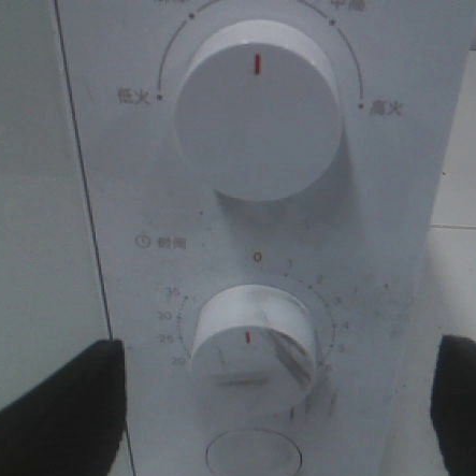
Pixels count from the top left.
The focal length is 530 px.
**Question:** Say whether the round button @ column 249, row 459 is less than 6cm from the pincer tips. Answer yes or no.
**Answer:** no

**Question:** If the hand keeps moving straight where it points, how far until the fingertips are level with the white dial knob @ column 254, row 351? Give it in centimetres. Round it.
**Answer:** Looks like 3cm.

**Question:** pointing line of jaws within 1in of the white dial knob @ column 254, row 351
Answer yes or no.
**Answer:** yes

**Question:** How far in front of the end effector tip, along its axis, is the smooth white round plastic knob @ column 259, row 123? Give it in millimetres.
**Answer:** About 15mm, forward only.

